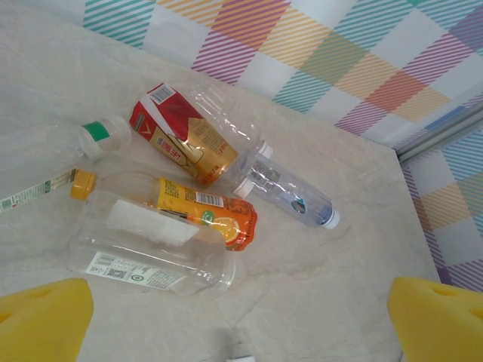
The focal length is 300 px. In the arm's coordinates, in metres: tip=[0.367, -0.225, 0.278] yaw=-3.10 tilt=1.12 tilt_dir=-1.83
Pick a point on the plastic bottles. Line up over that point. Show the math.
Plastic bottles: at (182, 139)
Where the gripper would land: (99, 347)
Offset right in the picture ~ 0.035 m
Offset up in the picture ~ 0.224 m
Picture right, in the arm's axes = (cos(yaw), sin(yaw)) = (cos(-3.10), sin(-3.10)) = (-0.999, -0.042)
Picture up, in the arm's axes = (-sin(yaw), cos(yaw)) = (0.042, -0.999)
Move = offset right * picture right + offset up * picture up = 0.035 * (-0.999, -0.042) + 0.224 * (0.042, -0.999) = (-0.026, -0.225) m
Goal = tip + move = (0.367, -0.225) + (-0.026, -0.225) = (0.341, -0.450) m
Length of the move = sqrt((-0.026)**2 + (-0.225)**2) = 0.226 m
Lined up before the move (within 0.02 m)? 0.226 >= 0.02, so no
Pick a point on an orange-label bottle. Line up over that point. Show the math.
Orange-label bottle: at (204, 215)
Where the gripper would land: (99, 347)
Offset right in the picture ~ 0.071 m
Offset up in the picture ~ 0.128 m
Picture right, in the arm's axes = (cos(yaw), sin(yaw)) = (cos(-3.10), sin(-3.10)) = (-0.999, -0.042)
Picture up, in the arm's axes = (-sin(yaw), cos(yaw)) = (0.042, -0.999)
Move = offset right * picture right + offset up * picture up = 0.071 * (-0.999, -0.042) + 0.128 * (0.042, -0.999) = (-0.066, -0.131) m
Goal = tip + move = (0.367, -0.225) + (-0.066, -0.131) = (0.301, -0.356) m
Length of the move = sqrt((-0.066)**2 + (-0.131)**2) = 0.147 m
Lined up before the move (within 0.02 m)? 0.147 >= 0.02, so no
